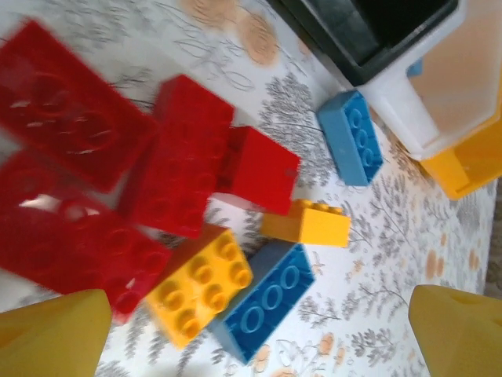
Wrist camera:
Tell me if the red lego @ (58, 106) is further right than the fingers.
No.
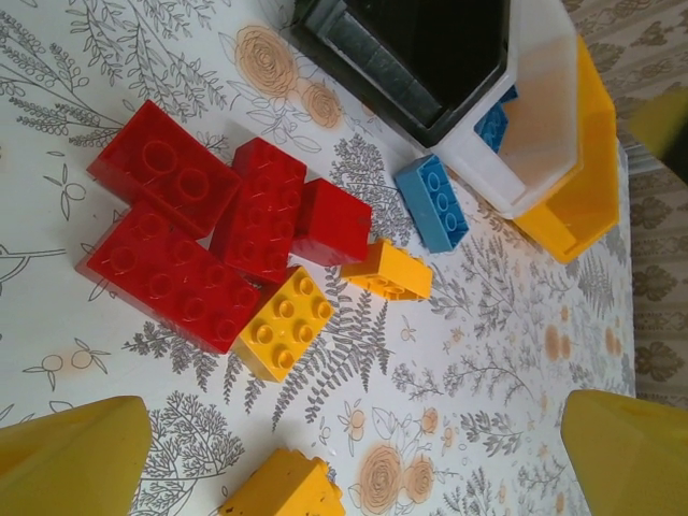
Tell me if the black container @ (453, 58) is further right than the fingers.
Yes.
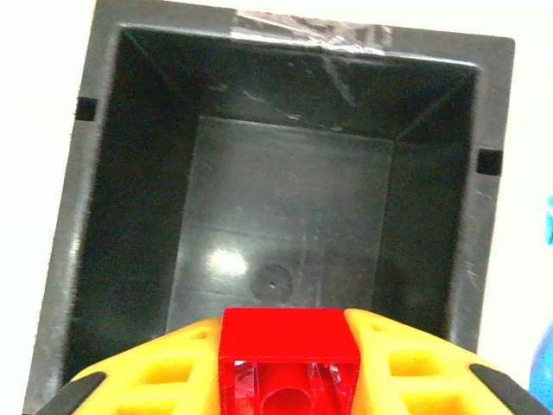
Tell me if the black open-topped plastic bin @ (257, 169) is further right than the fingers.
No.
